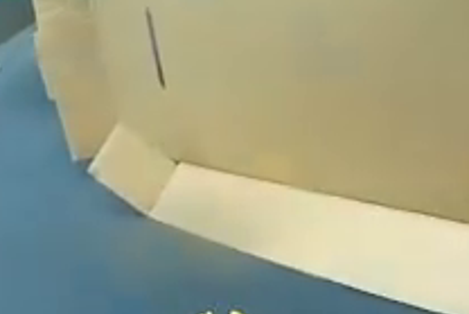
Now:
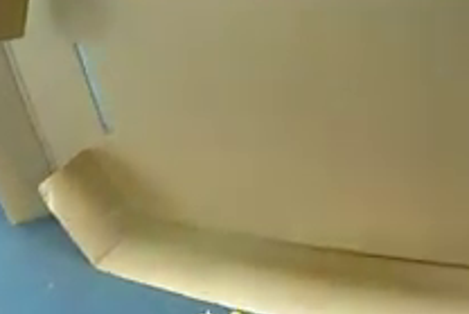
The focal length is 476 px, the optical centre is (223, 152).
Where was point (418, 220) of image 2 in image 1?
[396, 177]
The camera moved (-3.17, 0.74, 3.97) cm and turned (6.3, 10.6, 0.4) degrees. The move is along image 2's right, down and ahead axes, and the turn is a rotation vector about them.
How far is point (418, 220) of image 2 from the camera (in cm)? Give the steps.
Same point in image 1: (396, 177)
Lens distortion: too large to triangulate
Depth ≈ 15.4 cm
